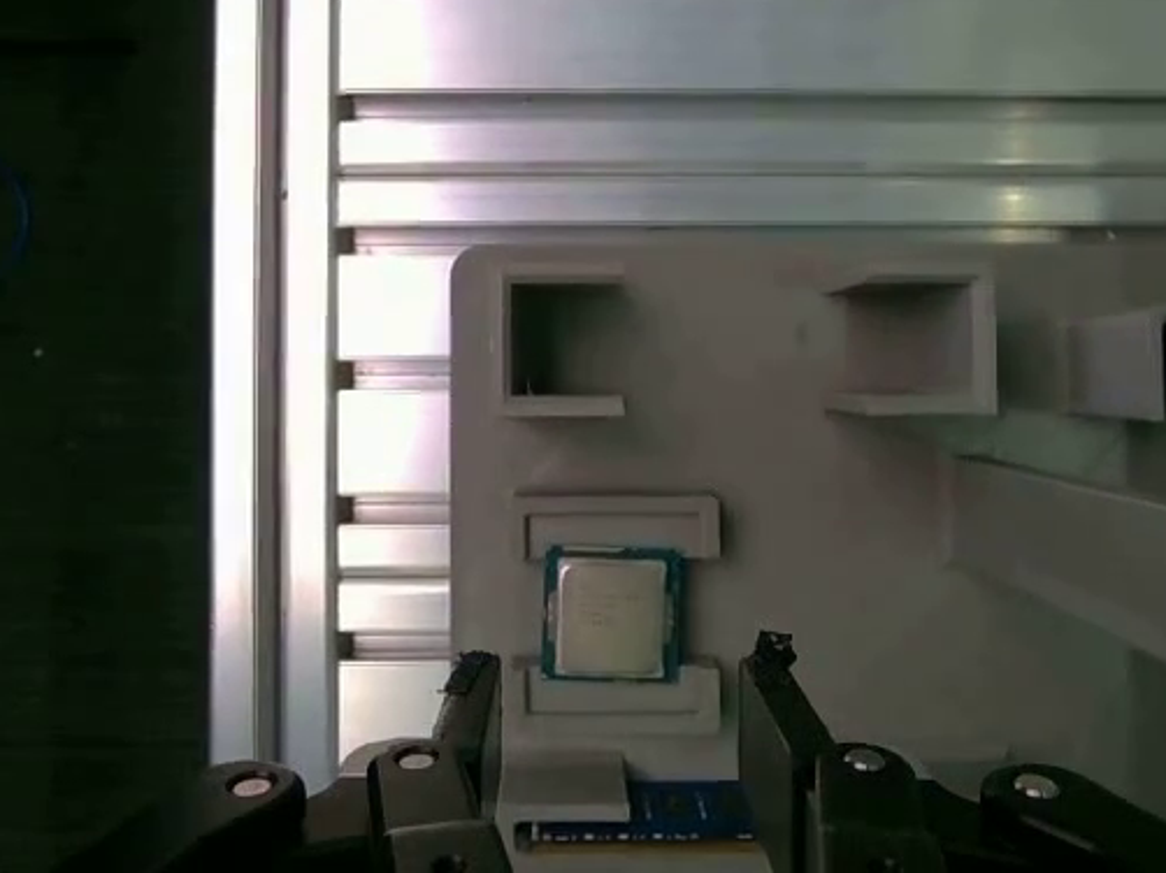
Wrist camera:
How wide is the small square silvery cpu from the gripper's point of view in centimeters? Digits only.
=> 3.7
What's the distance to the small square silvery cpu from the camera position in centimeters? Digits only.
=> 25.1
